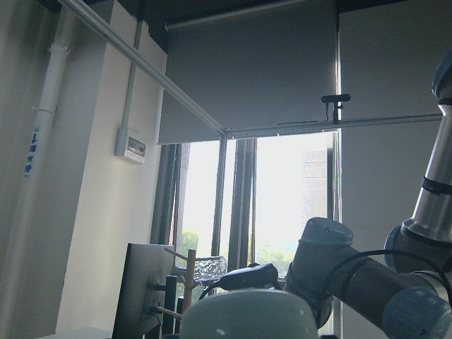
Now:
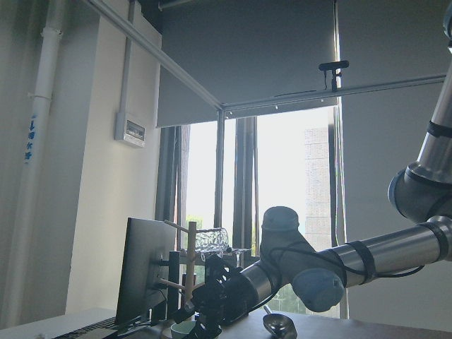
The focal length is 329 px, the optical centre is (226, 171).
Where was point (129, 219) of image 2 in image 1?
[129, 244]
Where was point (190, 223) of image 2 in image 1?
[189, 251]
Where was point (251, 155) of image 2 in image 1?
[250, 175]
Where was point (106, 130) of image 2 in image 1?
[108, 146]
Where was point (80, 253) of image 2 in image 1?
[74, 269]
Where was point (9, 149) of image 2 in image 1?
[10, 161]
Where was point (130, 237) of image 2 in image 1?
[129, 262]
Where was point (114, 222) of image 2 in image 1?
[110, 238]
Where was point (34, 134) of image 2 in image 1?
[35, 147]
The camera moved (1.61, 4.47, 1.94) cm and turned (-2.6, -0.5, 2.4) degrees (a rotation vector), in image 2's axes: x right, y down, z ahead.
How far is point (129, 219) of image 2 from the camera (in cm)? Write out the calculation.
Same point in image 1: (129, 244)
Lens distortion: small
Without the rotation = (129, 244) rotated by (2.6, 0.5, -2.4) degrees = (136, 232)
Disparity in y = 232 - 219 = 13 px
Pixels from centre = 232 - 171 = 61 px
Depth = (focal length * move down - pixels from centre * move ahead) / disparity = (329 * 4.47 - 61 * 1.94) / 13 = (1470.63 - 118.34) / 13 = 1352.29 / 13 = 104.0 cm
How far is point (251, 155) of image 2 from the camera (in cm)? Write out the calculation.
Same point in image 1: (250, 175)
Lens distortion: small
Without the rotation = (250, 175) rotated by (2.6, 0.5, -2.4) degrees = (253, 159)
Disparity in y = 159 - 155 = 4 px, too small to triangulate
Estimated depth: about 306.1 cm
